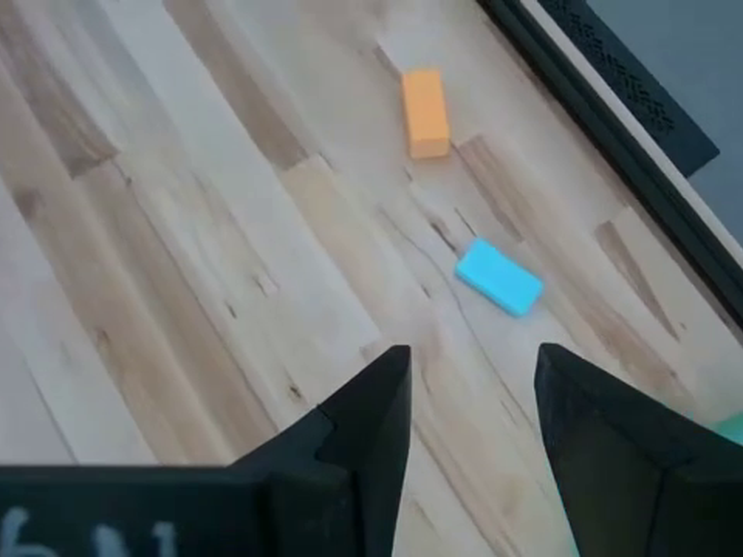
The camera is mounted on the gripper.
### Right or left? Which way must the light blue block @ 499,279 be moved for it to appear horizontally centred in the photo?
Left

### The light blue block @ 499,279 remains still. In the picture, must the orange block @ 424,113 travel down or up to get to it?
Down

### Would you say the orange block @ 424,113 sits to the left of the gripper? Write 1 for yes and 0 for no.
1

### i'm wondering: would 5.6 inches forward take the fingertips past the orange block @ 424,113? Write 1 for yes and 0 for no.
0

